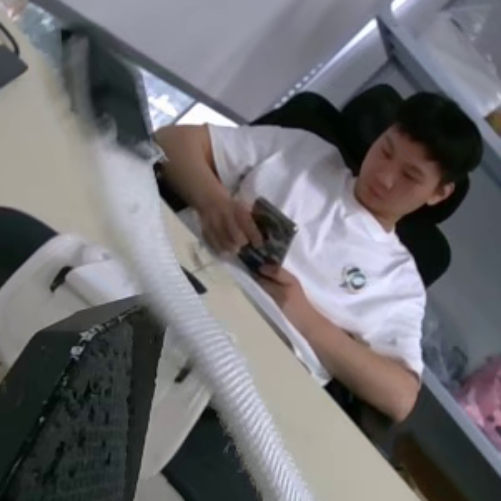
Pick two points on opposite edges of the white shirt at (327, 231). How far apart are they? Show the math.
True size ≈ 53.3 cm
Opposite edges: (250, 126), (422, 360)
Size in pixels = √((422 − 250)² + (360 − 126)²) = 290 px
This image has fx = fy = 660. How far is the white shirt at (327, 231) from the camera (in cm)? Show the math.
Depth = focal length × true size / size in pixels = 660 × 53.3 / 290 = 121.3 cm
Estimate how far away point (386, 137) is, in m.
1.161
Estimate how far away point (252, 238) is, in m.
0.976
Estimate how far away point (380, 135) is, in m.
1.229
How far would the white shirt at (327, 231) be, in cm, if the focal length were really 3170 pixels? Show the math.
Depth = focal length × true size / size in pixels = 3170 × 53.3 / 290 = 582.6 cm
